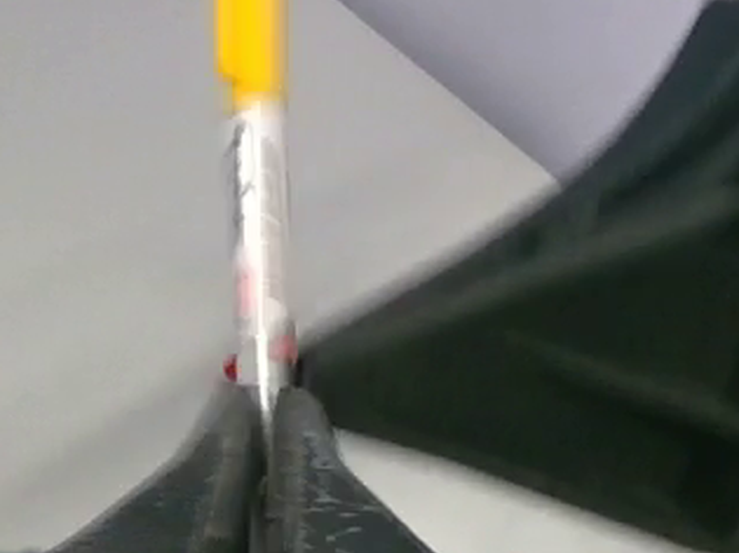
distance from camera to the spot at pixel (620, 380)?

15.6cm or so.

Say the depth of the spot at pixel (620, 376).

Looks like 15.6cm.

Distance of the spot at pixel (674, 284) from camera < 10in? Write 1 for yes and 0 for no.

1

